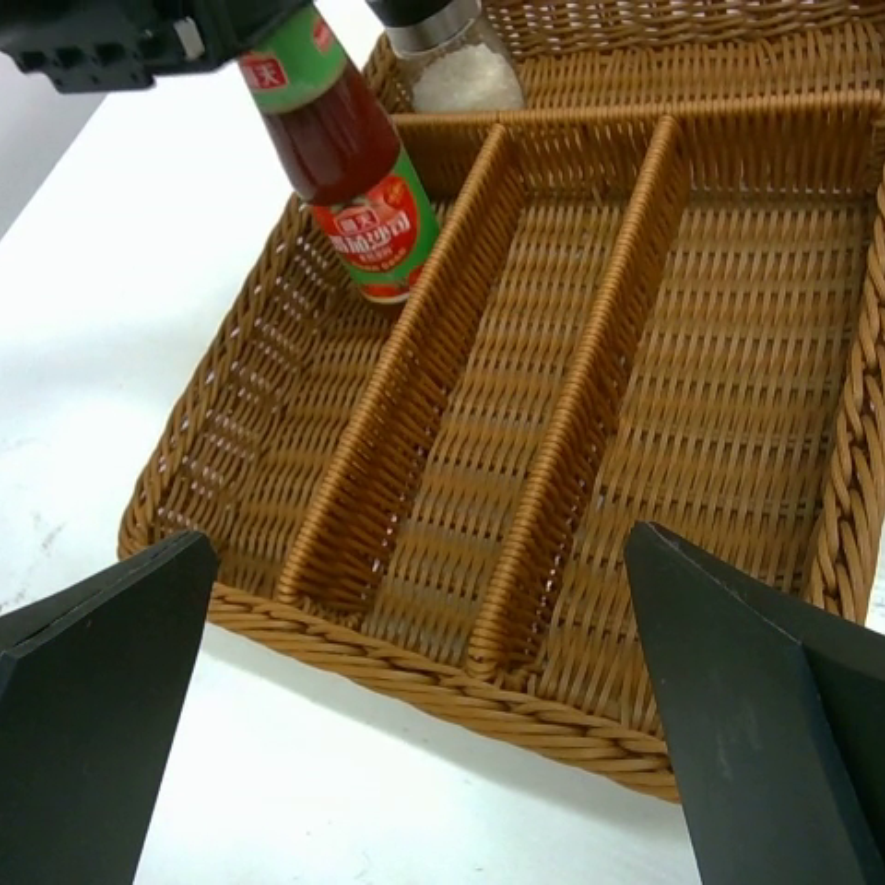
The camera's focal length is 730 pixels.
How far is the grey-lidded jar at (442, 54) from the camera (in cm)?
38.3
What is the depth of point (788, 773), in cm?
8.1
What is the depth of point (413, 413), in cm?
33.1
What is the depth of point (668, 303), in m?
0.335
